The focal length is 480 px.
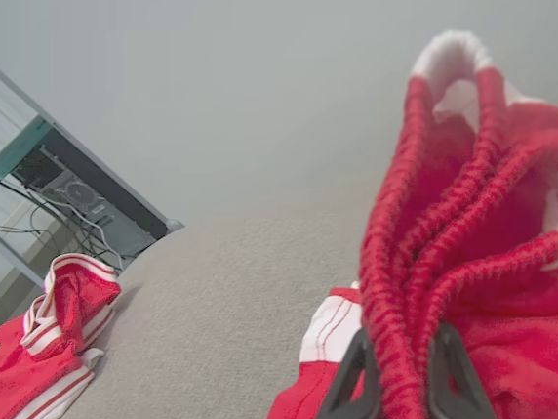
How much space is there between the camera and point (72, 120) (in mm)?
1039

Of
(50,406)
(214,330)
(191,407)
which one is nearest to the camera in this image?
(191,407)

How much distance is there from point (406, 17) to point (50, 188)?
1379mm

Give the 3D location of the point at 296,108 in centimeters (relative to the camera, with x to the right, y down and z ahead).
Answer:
(2.9, -15.0, 78.1)

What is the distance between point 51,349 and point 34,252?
2.08m

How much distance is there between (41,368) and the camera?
466mm

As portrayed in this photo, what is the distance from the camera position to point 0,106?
2.77 meters

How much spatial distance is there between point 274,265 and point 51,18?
667 mm

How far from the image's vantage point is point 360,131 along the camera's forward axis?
751mm

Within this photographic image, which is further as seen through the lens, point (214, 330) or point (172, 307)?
point (172, 307)

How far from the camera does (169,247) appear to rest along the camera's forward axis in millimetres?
635

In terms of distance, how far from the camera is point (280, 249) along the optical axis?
16.36 inches

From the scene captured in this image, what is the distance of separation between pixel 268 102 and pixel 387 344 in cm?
73.6

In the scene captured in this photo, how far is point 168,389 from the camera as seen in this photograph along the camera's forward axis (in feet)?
1.18

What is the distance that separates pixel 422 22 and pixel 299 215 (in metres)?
0.31

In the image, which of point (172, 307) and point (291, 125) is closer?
point (172, 307)

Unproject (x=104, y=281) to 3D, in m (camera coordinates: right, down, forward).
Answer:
(-0.178, 0.078, 0.552)

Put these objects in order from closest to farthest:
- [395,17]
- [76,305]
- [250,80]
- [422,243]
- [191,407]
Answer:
[422,243]
[191,407]
[76,305]
[395,17]
[250,80]

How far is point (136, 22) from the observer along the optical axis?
2.667 feet

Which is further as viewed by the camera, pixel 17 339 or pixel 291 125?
pixel 291 125

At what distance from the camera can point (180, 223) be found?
44.72 inches

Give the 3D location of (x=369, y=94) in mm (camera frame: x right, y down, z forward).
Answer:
(127, -161, 701)
